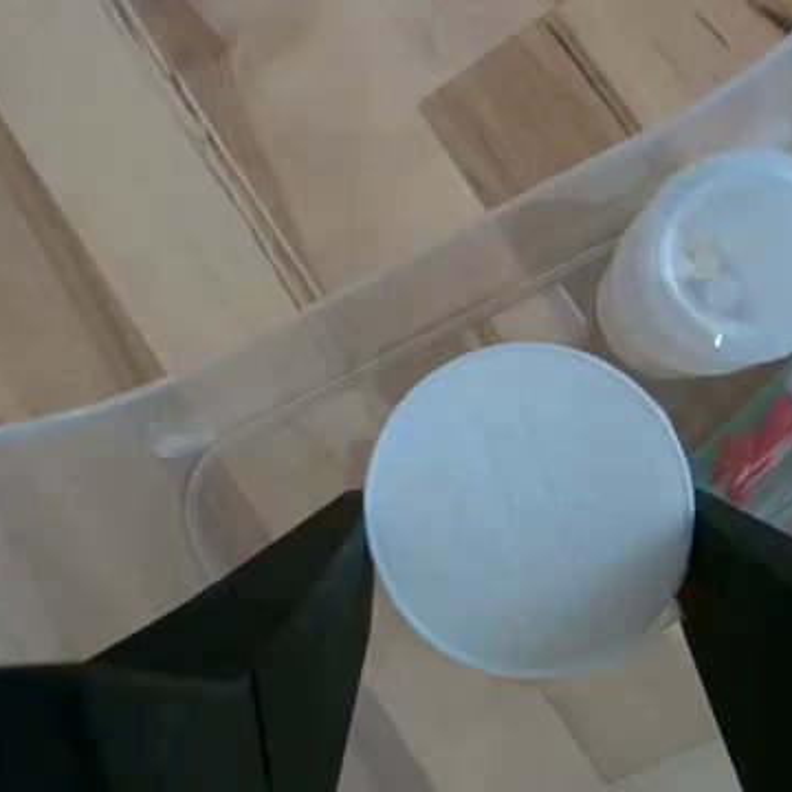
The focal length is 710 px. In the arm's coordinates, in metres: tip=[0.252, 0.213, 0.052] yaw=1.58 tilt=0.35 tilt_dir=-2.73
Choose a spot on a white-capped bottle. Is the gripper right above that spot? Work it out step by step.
White-capped bottle: at (531, 535)
Where the gripper would land: (534, 516)
Offset right in the picture ≈ 0.001 m
Offset up in the picture ≈ 0.001 m
Picture right, in the arm's axes = (cos(yaw), sin(yaw)) = (cos(1.58), sin(1.58)) = (-0.009, 1.000)
Picture up, in the arm's axes = (-sin(yaw), cos(yaw)) = (-1.000, -0.009)
Move = offset right × picture right + offset up × picture up = 0.001 × (-0.009, 1.000) + 0.001 × (-1.000, -0.009) = (-0.001, 0.001) m
Target = tip + move = (0.252, 0.213) + (-0.001, 0.001) = (0.251, 0.214) m
Distance to move = √((-0.001)² + 0.001²) = 0.001 m
Lined up (within 0.02 m)? 0.001 < 0.02, so yes
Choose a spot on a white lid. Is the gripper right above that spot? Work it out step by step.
White lid: at (733, 262)
Where the gripper would land: (534, 516)
Offset right in the picture ≈ 0.028 m
Offset up in the picture ≈ 0.038 m
Picture right, in the arm's axes = (cos(yaw), sin(yaw)) = (cos(1.58), sin(1.58)) = (-0.009, 1.000)
Picture up, in the arm's axes = (-sin(yaw), cos(yaw)) = (-1.000, -0.009)
Move = offset right × picture right + offset up × picture up = 0.028 × (-0.009, 1.000) + 0.038 × (-1.000, -0.009) = (-0.038, 0.028) m
Target = tip + move = (0.252, 0.213) + (-0.038, 0.028) = (0.214, 0.241) m
Distance to move = √((-0.038)² + 0.028²) = 0.047 m
Lined up (within 0.02 m)? 0.047 ≥ 0.02, so no
